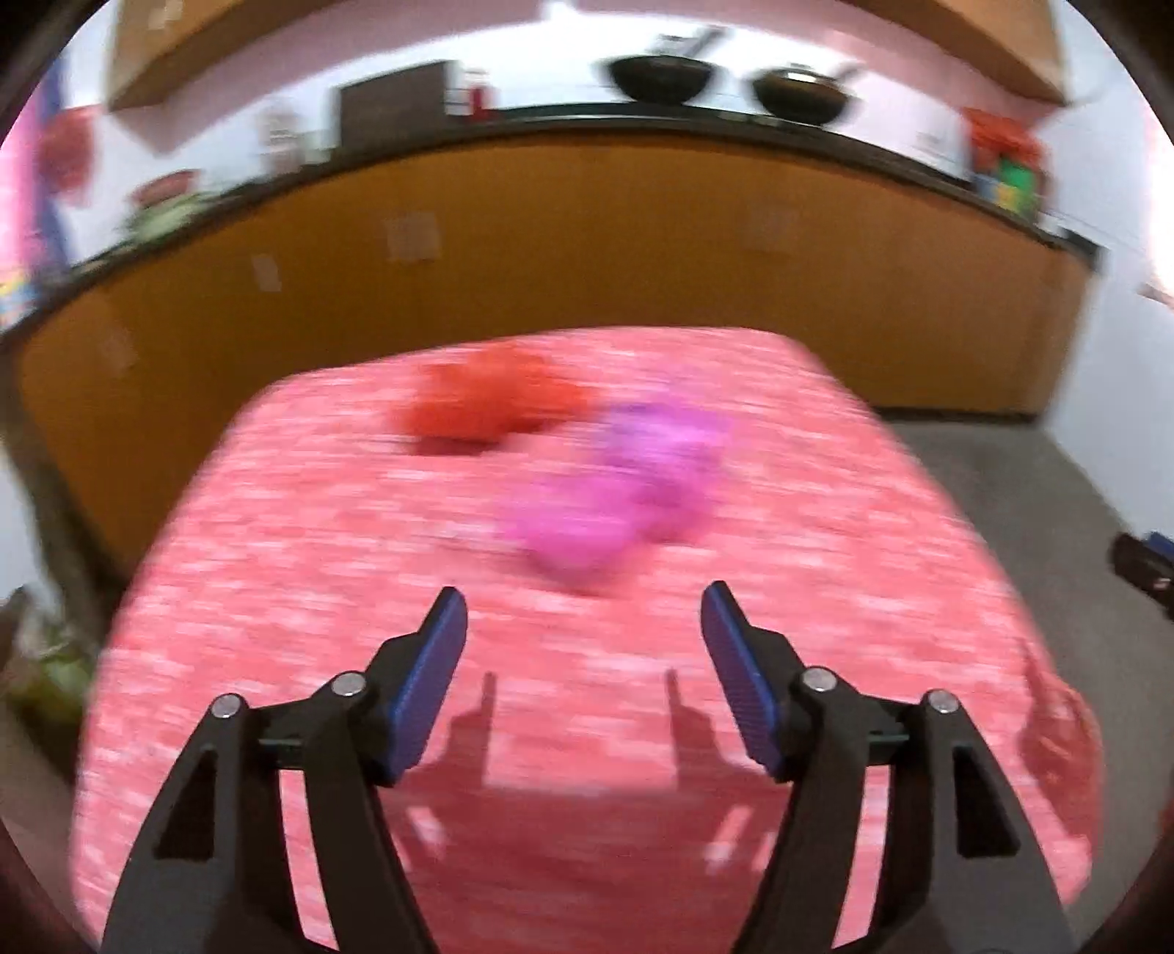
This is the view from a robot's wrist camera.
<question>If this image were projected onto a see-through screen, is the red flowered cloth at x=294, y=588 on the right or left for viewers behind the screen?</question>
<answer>right</answer>
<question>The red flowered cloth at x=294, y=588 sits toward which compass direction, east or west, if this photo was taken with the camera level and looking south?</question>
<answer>east</answer>
